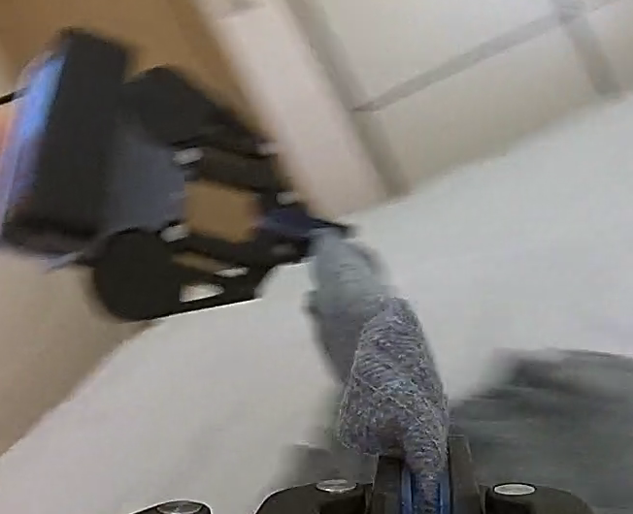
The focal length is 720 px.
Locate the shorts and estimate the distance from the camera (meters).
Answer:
[393, 391], 0.116 meters

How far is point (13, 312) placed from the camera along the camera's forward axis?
268.0cm

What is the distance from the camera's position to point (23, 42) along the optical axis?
3.056m

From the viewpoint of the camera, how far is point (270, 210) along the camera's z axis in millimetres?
363

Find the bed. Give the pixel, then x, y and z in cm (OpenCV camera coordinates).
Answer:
(627, 254), at (26.0, -0.4, 57.2)

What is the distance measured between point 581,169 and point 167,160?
2.388ft

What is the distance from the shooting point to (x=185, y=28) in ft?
9.326

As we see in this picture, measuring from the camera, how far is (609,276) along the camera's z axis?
557 millimetres

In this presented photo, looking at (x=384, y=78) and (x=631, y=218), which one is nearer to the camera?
(x=631, y=218)

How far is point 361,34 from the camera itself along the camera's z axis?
273.4cm

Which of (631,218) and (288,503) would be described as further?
(631,218)

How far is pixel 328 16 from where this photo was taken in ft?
9.004

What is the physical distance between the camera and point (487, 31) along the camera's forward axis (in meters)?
2.597

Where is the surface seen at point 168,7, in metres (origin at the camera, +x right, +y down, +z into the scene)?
(-0.629, -1.021, 2.835)

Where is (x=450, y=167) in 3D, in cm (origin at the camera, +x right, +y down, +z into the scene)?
(52.1, -35.5, 280.5)

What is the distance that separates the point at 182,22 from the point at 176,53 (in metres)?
0.130

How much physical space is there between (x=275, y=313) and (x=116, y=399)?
11.10 inches

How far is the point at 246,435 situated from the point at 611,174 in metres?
0.516
